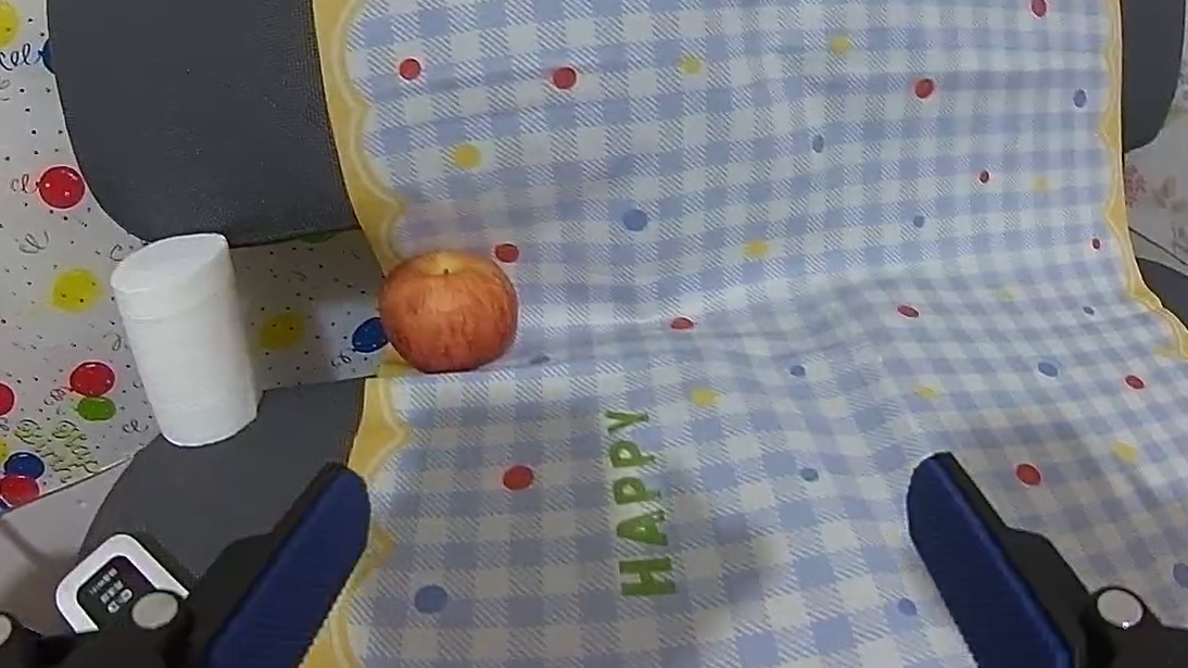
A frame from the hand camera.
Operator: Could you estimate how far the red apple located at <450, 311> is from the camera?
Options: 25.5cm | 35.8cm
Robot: 35.8cm
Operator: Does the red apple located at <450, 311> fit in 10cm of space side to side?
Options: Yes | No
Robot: Yes
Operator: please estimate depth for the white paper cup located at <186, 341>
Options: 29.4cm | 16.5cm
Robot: 29.4cm
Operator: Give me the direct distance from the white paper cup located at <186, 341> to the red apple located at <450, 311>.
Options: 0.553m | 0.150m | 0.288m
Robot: 0.150m
